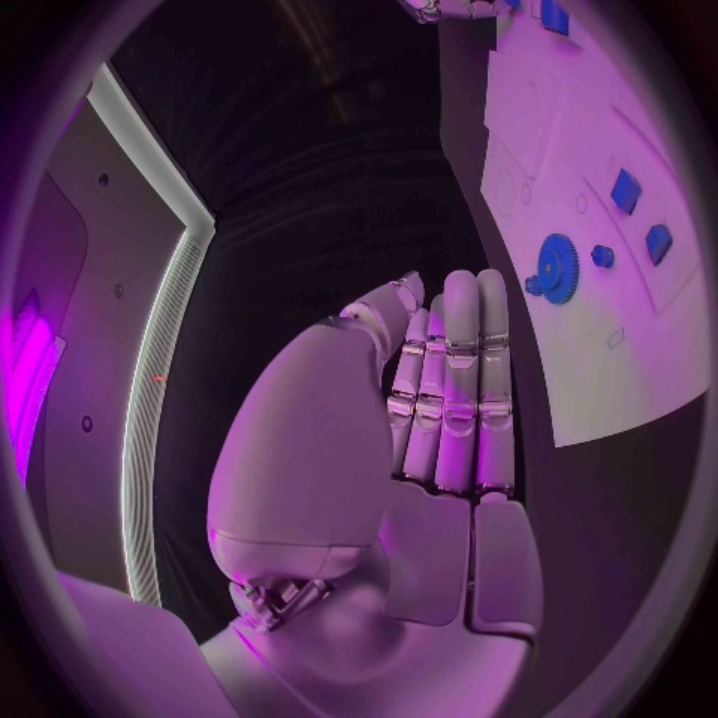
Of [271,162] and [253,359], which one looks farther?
[271,162]

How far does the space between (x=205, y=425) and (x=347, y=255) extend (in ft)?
3.130

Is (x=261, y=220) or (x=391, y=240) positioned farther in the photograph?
(x=261, y=220)

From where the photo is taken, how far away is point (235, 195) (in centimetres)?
132.0

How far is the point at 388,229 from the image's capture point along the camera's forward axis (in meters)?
0.813

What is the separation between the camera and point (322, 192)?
1.014 meters

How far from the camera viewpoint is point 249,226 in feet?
3.856

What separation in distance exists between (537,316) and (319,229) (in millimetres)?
982

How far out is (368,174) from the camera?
3.073ft

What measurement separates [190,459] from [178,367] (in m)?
0.529

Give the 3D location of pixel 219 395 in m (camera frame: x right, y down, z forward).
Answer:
(-0.692, 0.137, 0.838)

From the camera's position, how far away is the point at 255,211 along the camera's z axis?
1.203 metres

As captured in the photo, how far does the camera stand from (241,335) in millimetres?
897

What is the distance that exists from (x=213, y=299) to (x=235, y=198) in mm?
857

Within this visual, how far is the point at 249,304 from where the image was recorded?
37.12 inches

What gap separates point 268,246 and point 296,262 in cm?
28.9

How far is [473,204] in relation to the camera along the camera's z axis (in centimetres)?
35.4

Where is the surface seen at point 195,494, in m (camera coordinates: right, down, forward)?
(-0.797, 0.513, 0.695)

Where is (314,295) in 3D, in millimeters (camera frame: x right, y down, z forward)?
(-199, -220, 830)

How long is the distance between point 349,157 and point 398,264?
0.766 meters

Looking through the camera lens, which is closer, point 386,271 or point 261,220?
point 386,271
